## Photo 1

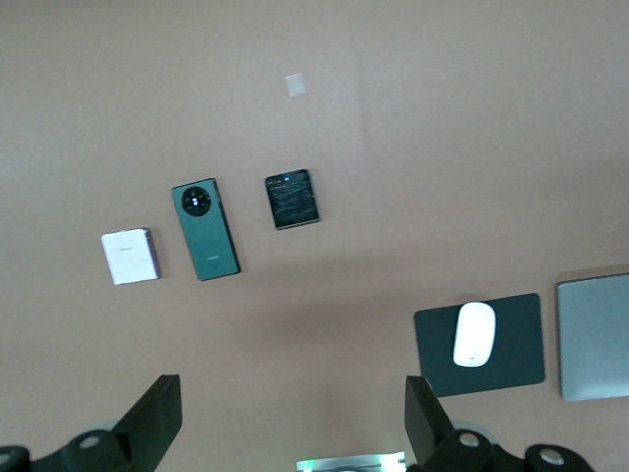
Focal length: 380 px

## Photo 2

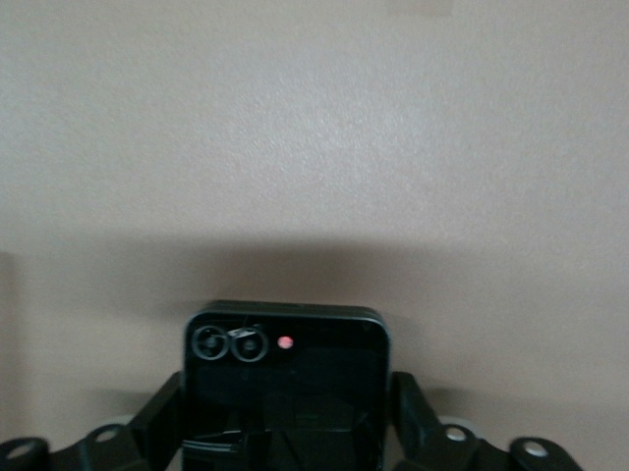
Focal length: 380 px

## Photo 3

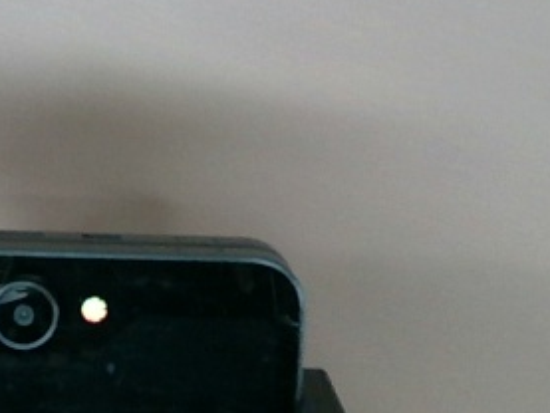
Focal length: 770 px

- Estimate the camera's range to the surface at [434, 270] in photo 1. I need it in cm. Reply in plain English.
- I'd say 61.5 cm.
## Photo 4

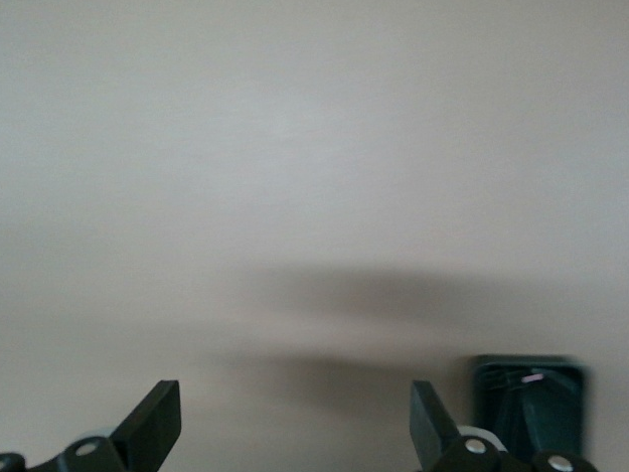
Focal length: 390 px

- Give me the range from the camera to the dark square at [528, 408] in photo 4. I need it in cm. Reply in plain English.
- The dark square at [528, 408] in photo 4 sits about 24.0 cm away.
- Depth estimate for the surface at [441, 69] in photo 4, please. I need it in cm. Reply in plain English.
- Close to 25.2 cm.
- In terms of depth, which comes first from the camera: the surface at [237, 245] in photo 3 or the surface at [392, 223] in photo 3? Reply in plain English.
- That would be the surface at [237, 245] in photo 3.
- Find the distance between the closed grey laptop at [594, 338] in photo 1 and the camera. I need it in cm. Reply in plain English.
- 62.1 cm from the camera.
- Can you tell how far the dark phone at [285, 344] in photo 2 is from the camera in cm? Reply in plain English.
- About 13.1 cm from the camera.
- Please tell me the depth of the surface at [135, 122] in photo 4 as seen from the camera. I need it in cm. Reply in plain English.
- 27.1 cm.
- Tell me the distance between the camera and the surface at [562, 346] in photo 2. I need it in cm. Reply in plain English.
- That's 14.5 cm.
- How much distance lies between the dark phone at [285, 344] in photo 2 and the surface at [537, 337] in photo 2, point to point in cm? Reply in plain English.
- That's roughly 9.6 cm.
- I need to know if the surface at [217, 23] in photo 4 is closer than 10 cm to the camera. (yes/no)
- no
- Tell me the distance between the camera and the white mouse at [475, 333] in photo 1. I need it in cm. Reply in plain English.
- The camera is 61.5 cm from the white mouse at [475, 333] in photo 1.
